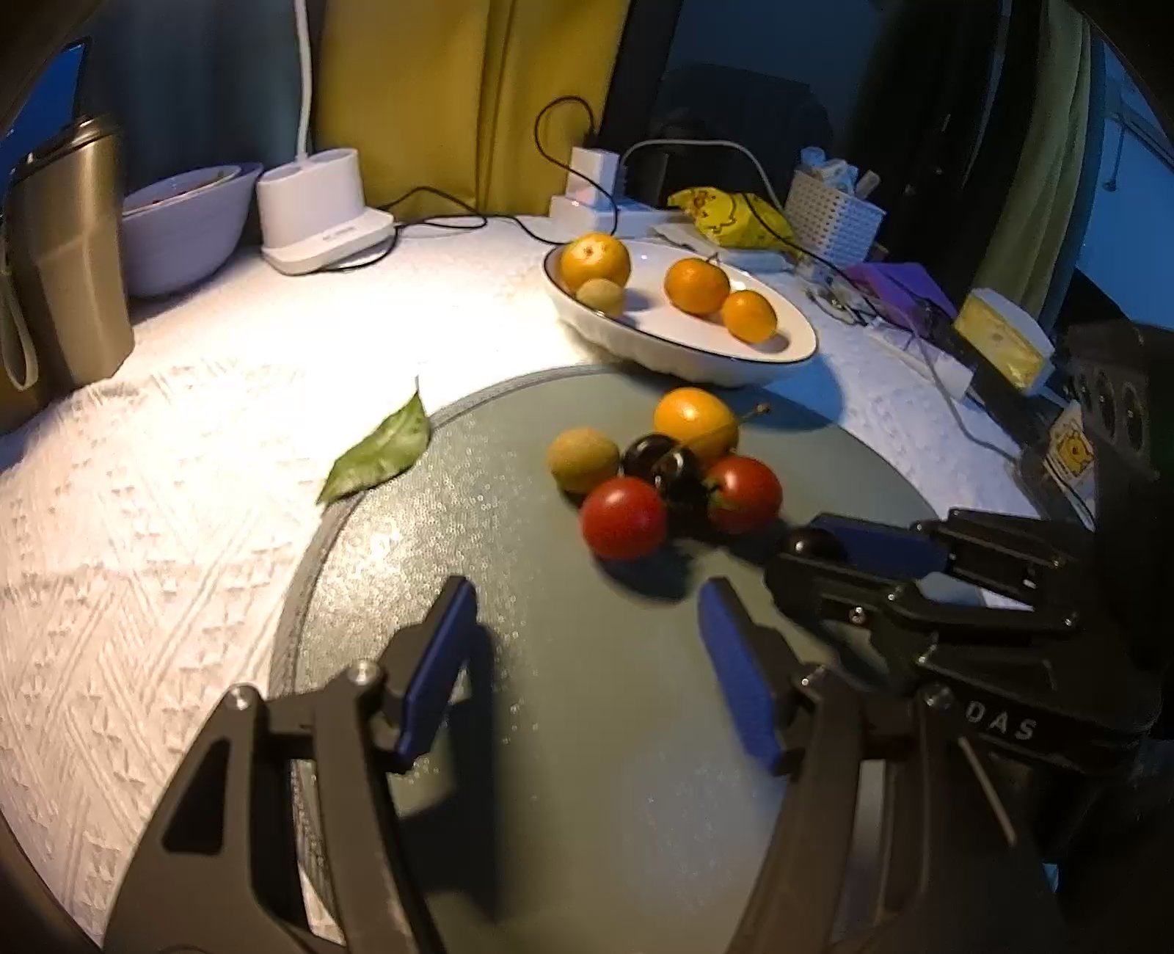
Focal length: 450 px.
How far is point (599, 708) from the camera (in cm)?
11.6
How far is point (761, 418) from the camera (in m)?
0.225
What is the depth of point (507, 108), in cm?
30.2
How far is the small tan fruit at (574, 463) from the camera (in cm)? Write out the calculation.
True size ~ 2.4 cm
Edge pixels: (553, 478), (610, 439)
Apparent size = sqrt((610 - 553)**2 + (478 - 439)**2) = 69 px
Distance from the camera = focal length * true size / apparent size = 450 * 2.4 / 69 = 15.7 cm
